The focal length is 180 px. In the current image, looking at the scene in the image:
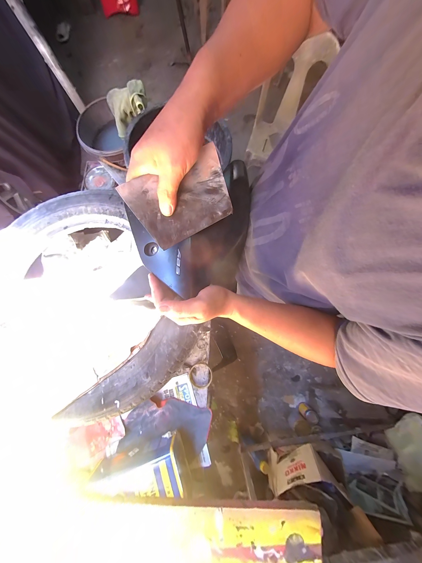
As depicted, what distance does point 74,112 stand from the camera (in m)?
1.607

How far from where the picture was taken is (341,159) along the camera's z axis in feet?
0.648

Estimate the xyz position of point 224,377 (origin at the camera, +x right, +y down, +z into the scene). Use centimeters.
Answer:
(9.2, 67.5, 126.5)

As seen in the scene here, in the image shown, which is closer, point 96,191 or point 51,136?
point 96,191

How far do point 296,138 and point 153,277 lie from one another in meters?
0.283

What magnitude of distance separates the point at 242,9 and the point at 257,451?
1620 millimetres

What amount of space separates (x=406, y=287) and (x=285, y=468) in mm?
1225

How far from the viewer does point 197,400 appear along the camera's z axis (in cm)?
62.3

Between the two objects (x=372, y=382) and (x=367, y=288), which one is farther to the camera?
(x=372, y=382)

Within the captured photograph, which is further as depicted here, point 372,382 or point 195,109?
point 372,382

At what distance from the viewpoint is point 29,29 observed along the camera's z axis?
2.860 ft

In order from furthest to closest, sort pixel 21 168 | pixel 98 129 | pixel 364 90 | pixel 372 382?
pixel 21 168
pixel 98 129
pixel 372 382
pixel 364 90

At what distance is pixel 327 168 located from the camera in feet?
0.701

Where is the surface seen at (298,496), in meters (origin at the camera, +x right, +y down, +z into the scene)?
(0.387, 0.951, 0.796)

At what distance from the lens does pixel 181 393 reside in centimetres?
63.3

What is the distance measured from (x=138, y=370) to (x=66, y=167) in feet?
6.385

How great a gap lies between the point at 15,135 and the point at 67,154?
1.282ft

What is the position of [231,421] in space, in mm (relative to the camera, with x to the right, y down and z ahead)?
(142, 986, 1272)

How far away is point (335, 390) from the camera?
1.205 meters

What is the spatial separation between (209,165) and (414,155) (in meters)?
0.207

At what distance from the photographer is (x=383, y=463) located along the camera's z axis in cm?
104.3

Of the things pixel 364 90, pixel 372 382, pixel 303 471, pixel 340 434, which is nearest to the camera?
pixel 364 90

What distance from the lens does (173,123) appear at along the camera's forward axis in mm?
198
